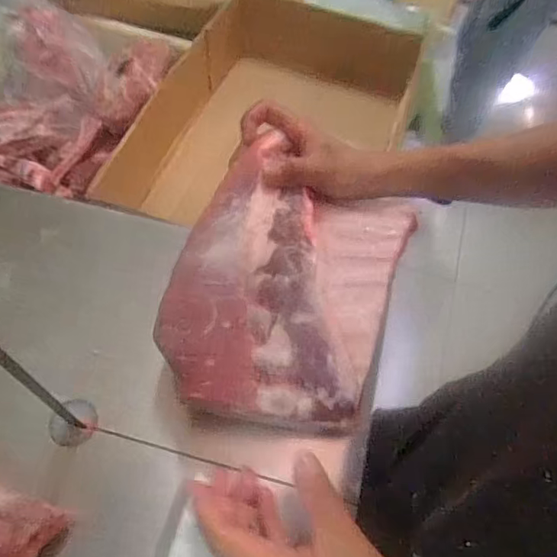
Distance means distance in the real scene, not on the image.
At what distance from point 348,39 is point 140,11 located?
0.46 meters

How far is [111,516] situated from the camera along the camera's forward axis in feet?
1.13

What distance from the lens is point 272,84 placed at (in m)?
1.12

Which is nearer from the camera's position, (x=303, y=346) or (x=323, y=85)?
(x=303, y=346)

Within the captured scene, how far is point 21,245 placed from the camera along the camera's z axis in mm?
449

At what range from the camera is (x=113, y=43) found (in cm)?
105.1

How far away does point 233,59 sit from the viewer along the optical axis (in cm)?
103.6

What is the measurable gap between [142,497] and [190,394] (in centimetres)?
8.7

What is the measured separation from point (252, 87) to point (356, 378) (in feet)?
2.96

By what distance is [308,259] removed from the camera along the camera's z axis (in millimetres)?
393

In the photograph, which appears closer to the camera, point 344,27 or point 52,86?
point 52,86

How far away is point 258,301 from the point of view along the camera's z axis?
0.37 m

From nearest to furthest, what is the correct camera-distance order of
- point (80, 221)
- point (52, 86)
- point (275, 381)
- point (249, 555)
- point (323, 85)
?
point (249, 555) < point (275, 381) < point (80, 221) < point (52, 86) < point (323, 85)

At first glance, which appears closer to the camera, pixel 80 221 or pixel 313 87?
pixel 80 221

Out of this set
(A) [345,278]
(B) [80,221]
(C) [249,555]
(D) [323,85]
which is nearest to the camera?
(C) [249,555]

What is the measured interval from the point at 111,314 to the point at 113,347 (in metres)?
0.03

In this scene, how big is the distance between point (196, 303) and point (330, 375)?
0.11 m

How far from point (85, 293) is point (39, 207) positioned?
107 millimetres

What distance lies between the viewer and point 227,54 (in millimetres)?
1019

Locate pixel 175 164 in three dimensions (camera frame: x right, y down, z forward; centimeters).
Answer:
(-18.9, -21.0, 91.9)

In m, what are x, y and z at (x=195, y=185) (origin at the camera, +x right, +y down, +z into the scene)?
(-0.158, -0.177, 0.955)

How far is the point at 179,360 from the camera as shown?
1.111 ft

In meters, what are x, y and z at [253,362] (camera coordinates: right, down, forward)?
(-0.017, 0.059, 0.350)
